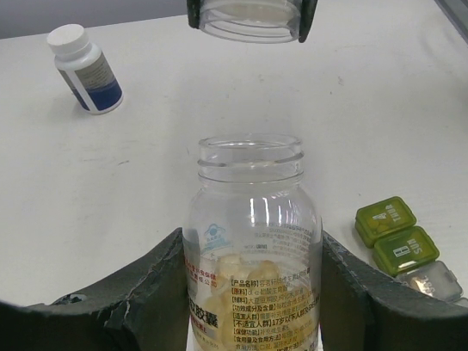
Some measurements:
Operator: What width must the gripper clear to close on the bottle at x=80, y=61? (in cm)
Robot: 5.0 cm
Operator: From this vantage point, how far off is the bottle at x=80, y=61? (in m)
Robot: 0.347 m
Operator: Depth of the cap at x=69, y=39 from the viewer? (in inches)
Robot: 13.2 in
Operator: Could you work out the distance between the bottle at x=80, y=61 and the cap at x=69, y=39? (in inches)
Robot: 0.9 in
